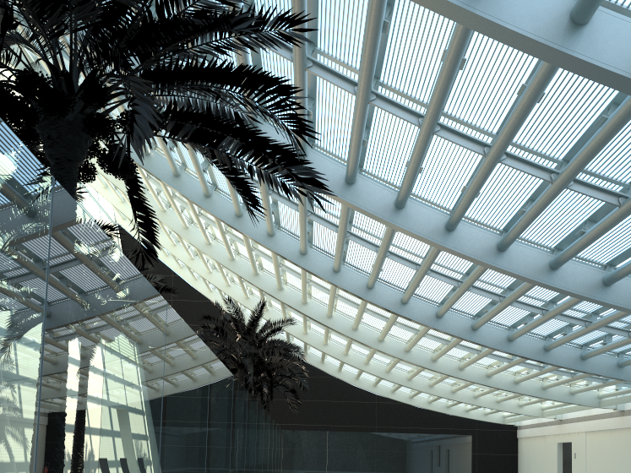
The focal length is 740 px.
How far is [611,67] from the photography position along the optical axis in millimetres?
7035

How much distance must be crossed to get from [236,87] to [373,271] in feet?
34.4

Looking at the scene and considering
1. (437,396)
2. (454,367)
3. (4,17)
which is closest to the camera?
(4,17)

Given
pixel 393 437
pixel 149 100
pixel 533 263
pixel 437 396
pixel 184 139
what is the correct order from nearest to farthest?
pixel 149 100
pixel 184 139
pixel 533 263
pixel 437 396
pixel 393 437

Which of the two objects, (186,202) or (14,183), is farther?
(186,202)

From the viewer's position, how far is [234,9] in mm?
7628

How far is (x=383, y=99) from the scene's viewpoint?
1041 centimetres

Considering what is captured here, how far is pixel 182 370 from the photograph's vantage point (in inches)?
280

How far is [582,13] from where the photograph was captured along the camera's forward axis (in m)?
7.01

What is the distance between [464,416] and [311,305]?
14.7m

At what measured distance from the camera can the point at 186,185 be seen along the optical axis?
19620 mm

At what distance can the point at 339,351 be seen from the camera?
3054 cm

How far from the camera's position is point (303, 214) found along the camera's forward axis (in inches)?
636

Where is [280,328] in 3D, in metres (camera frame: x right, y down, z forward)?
(-1.18, 3.02, 24.44)

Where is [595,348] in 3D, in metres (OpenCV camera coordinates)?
(6.78, 2.66, 17.55)

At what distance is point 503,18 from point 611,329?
10.5 m

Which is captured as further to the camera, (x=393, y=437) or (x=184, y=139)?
(x=393, y=437)

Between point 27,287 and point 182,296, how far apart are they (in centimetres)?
3518

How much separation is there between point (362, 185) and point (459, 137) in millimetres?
3143

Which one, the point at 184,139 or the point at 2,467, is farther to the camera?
the point at 184,139

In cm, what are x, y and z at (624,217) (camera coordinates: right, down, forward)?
(417, -25, 1014)

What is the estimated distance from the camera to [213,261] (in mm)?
28593

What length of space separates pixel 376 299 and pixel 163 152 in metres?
6.26
